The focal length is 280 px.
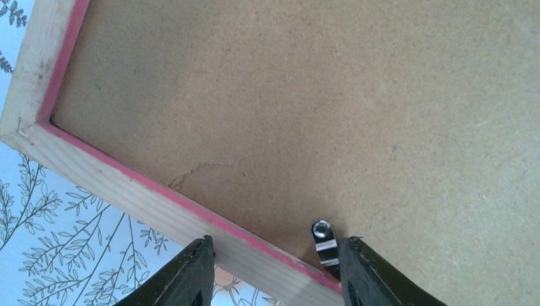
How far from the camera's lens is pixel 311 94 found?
91mm

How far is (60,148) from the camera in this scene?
0.325ft

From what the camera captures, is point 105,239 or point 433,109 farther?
point 105,239

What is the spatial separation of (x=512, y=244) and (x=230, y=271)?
0.096 m

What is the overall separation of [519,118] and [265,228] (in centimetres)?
8.9

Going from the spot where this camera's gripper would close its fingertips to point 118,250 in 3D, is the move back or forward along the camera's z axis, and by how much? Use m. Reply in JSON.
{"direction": "forward", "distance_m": 0.032}

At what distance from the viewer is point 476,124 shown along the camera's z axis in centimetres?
8.6

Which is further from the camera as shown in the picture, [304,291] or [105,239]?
[105,239]

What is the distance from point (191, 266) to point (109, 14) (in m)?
0.088

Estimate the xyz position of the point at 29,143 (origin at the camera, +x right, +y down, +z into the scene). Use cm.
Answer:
(-8.7, -0.3, 9.8)

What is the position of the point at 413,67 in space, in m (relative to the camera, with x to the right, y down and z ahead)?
(0.045, -0.027, 0.086)

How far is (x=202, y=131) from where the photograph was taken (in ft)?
0.322

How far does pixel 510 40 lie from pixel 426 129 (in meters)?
0.034

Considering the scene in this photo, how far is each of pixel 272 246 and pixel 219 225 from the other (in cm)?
2.1

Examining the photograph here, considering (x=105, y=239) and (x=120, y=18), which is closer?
(x=120, y=18)

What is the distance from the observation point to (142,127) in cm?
10.1

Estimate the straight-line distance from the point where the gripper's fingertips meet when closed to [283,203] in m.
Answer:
0.017

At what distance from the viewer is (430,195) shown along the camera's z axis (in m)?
0.091

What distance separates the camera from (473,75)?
84 millimetres

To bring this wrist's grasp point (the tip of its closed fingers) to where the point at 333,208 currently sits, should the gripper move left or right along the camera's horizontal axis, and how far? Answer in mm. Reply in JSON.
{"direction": "right", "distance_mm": 20}

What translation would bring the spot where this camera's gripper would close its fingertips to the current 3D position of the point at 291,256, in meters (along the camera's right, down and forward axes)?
(0.006, 0.004, 0.006)

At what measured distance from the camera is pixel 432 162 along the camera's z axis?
9.0 cm

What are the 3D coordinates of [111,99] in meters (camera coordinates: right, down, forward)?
(-0.058, -0.019, 0.099)

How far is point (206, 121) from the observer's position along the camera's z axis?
97 mm

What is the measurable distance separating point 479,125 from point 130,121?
11.8cm
